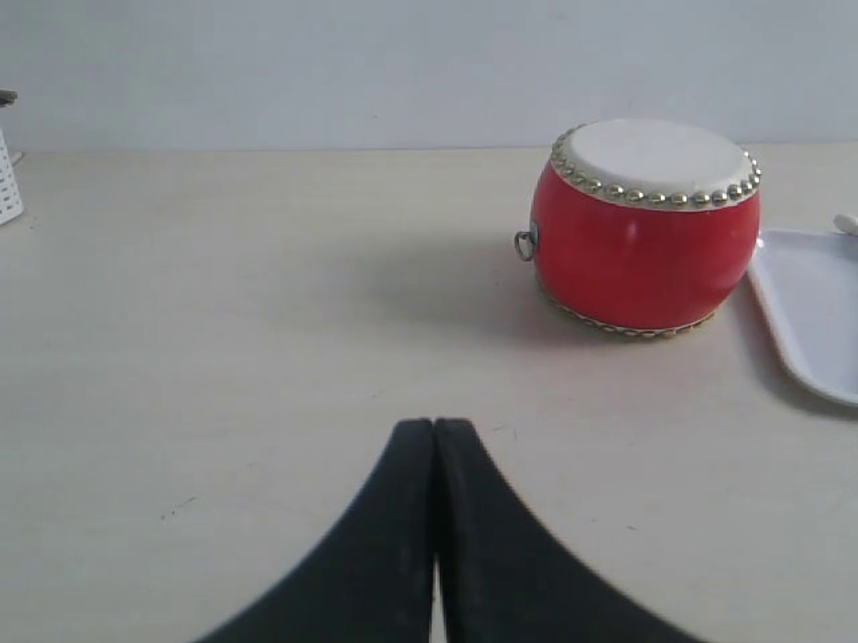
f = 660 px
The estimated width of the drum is 0.134 meters.
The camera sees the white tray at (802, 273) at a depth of 0.473 meters.
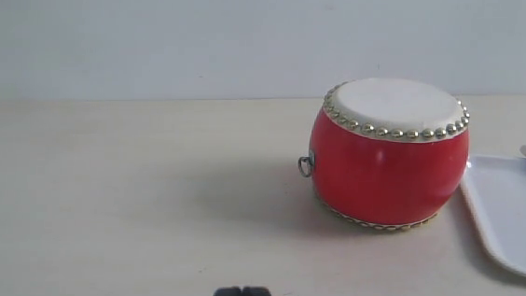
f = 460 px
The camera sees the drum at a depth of 0.374 meters.
